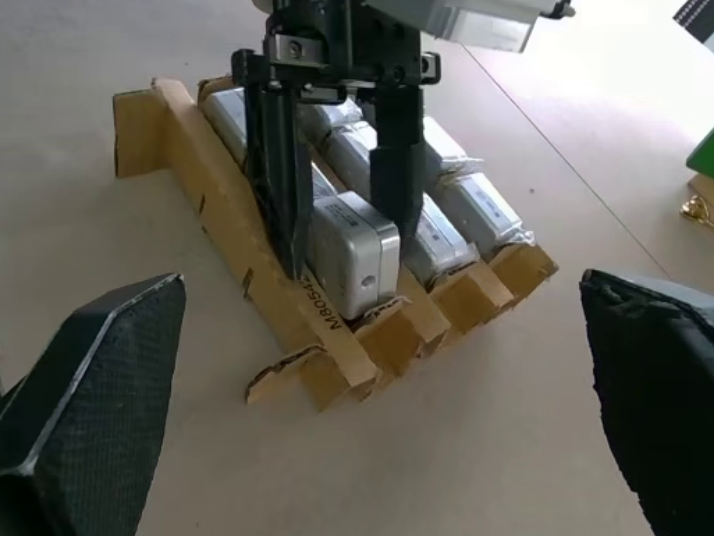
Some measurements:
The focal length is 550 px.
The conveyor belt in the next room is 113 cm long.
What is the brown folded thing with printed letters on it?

A cardboard divider

depth from camera for the spot at (457, 216)
I need it in centimetres.

about 29.2 cm

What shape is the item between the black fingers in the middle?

It is a rectangular block with rounded corners.

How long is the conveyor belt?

The conveyor belt is 113 cm long.

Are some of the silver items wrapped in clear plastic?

Yes, some are.

